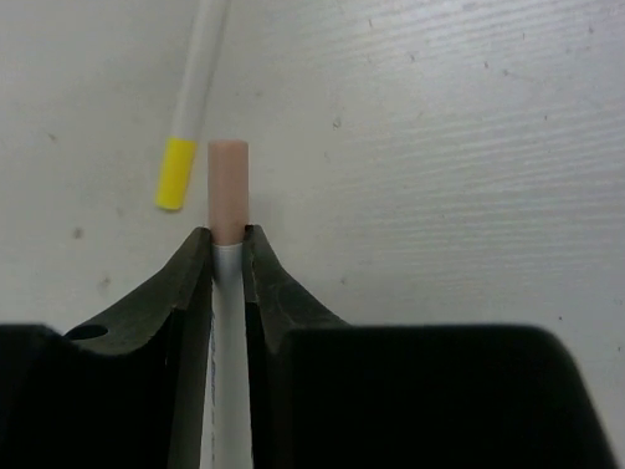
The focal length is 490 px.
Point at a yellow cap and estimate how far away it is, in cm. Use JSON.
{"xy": [179, 151], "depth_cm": 21.3}
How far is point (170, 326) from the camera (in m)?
0.077
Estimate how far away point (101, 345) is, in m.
0.064
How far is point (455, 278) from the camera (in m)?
0.188
